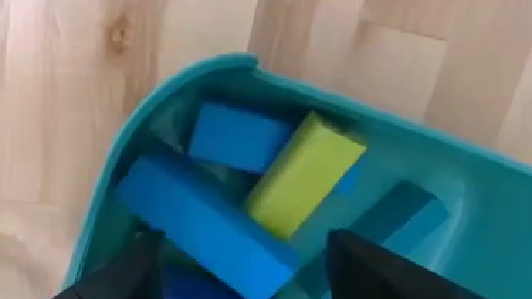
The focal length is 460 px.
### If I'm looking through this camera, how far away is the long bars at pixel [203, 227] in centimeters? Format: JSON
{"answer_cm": 17.7}

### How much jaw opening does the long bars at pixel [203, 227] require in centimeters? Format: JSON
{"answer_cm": 2.7}

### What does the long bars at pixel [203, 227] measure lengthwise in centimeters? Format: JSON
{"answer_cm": 7.4}

